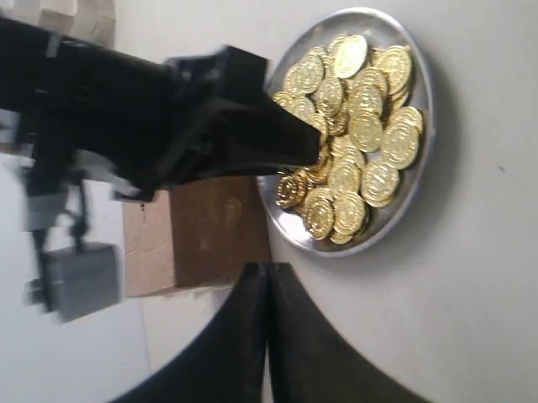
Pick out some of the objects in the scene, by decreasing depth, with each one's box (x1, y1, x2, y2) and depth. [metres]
- gold coin: [272, 92, 294, 113]; 0.400 m
- gold coin: [283, 64, 303, 97]; 0.392 m
- gold coin: [276, 174, 307, 208]; 0.385 m
- brown cardboard box: [124, 177, 271, 296]; 0.384 m
- gold coin: [292, 97, 315, 123]; 0.380 m
- gold coin: [297, 55, 324, 94]; 0.371 m
- gold coin: [309, 113, 328, 145]; 0.363 m
- gold coin: [315, 77, 343, 117]; 0.353 m
- gold coin: [303, 198, 334, 240]; 0.349 m
- gold coin: [328, 161, 361, 197]; 0.335 m
- gold coin: [335, 35, 367, 78]; 0.332 m
- gold coin: [334, 192, 366, 236]; 0.325 m
- gold coin: [348, 111, 383, 153]; 0.319 m
- gold coin: [348, 84, 383, 116]; 0.317 m
- gold coin: [352, 67, 388, 99]; 0.313 m
- round metal tray: [258, 8, 435, 257]; 0.312 m
- gold coin: [361, 158, 399, 202]; 0.307 m
- gold coin: [374, 46, 412, 95]; 0.298 m
- gold coin: [381, 122, 419, 170]; 0.292 m
- gold coin: [388, 107, 423, 134]; 0.287 m

